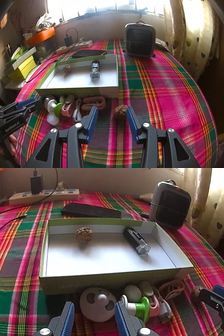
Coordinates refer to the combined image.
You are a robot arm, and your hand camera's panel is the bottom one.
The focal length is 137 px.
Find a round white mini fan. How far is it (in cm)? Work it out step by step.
Location: (97, 307)
Edge pixels: (95, 322), (99, 287)
Span in the image = sqrt((99 - 95)^2 + (322 - 287)^2) = 35 px
True span ≈ 4.1 cm
Distance from the camera = focal length * true span / span in the image = 137 * 4.1 / 35 = 16.0 cm
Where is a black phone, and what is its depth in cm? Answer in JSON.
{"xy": [91, 210], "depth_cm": 34.4}
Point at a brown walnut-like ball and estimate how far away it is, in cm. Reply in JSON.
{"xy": [84, 233], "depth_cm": 22.9}
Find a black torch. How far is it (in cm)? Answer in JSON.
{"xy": [136, 240], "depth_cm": 24.9}
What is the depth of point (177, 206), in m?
0.300
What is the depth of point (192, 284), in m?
0.213
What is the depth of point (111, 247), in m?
0.252
